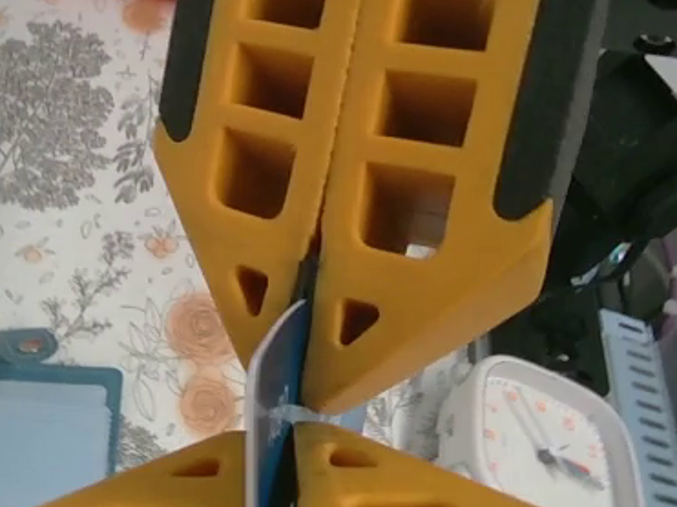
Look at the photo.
Which is the more distant of the spot at x=639, y=374 and the spot at x=50, y=186?
=> The spot at x=639, y=374
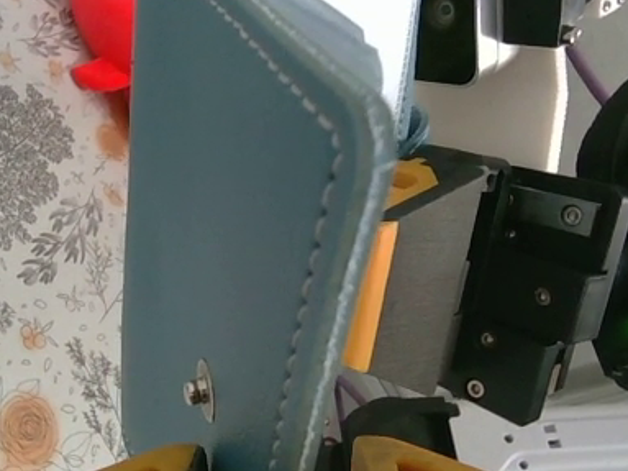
Which is the more distant of the spot at x=79, y=437 and the spot at x=415, y=263?
=> The spot at x=79, y=437
